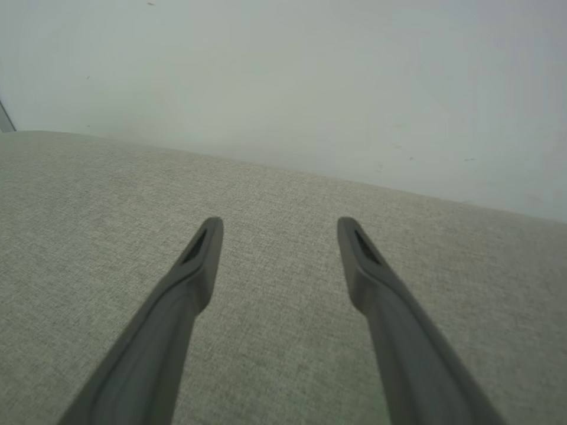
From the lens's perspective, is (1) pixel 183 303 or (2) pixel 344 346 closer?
(1) pixel 183 303

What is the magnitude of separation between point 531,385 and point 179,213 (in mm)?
242

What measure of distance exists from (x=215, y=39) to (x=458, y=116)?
35.1 cm

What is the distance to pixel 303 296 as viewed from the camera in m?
0.17

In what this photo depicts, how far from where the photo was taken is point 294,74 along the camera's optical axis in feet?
1.32

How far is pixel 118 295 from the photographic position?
0.563ft

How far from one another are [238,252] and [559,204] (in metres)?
0.42

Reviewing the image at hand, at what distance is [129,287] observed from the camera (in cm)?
17.7

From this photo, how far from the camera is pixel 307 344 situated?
147 millimetres

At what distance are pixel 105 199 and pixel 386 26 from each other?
36.1cm

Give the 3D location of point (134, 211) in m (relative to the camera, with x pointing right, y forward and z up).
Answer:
(-0.128, 0.242, 0.001)

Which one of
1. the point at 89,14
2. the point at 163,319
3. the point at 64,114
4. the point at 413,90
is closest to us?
the point at 163,319

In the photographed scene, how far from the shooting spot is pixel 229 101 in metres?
0.47

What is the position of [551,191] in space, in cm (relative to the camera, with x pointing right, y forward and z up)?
(34.4, 36.2, 2.7)

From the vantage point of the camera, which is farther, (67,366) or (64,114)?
(64,114)

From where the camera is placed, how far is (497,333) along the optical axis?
150mm

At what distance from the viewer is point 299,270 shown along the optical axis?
0.19 meters

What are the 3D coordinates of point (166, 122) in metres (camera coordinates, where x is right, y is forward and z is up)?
(-0.223, 0.539, 0.172)

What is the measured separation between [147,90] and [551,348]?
0.61 m

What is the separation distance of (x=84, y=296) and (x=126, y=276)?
0.99 inches

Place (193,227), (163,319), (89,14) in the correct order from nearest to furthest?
(163,319) → (193,227) → (89,14)

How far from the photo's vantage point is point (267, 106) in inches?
17.54

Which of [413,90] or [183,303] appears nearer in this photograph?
[183,303]
